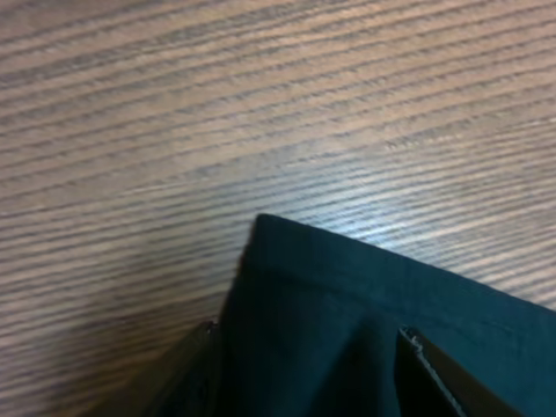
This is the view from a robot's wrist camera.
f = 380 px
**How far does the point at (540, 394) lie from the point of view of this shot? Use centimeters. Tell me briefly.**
Depth: 11.2 cm.

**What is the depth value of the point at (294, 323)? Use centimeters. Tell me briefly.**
11.7 cm, roughly.

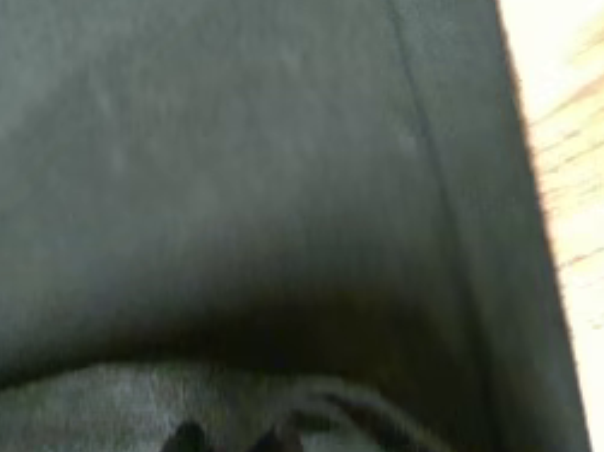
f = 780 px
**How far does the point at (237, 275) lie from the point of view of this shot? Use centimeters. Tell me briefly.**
Depth: 16.0 cm.

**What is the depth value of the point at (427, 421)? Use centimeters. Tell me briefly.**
16.4 cm, roughly.

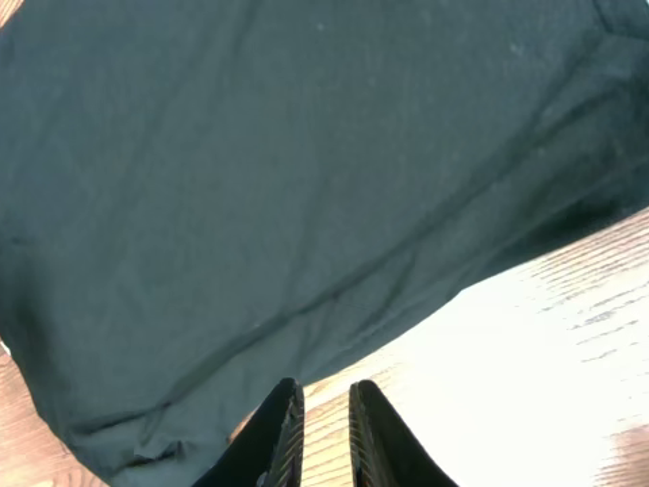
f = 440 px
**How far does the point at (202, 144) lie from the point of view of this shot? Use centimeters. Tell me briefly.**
Depth: 31.8 cm.

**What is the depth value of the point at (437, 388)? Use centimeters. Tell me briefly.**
29.7 cm, roughly.

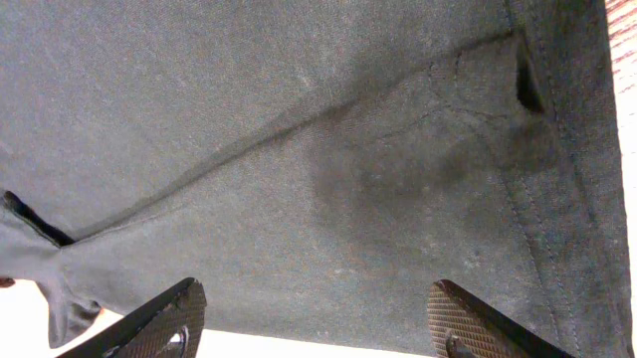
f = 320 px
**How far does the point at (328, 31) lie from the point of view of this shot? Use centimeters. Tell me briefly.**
Depth: 10.7 cm.

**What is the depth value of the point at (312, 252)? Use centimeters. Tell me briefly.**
16.8 cm, roughly.

